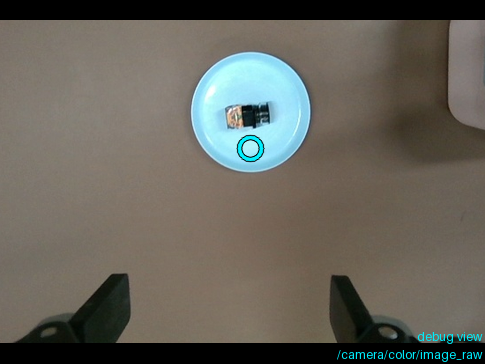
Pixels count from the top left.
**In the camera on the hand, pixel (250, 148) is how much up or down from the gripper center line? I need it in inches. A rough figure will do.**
Up: 2 in

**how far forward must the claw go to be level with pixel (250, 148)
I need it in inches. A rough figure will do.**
About 16 in

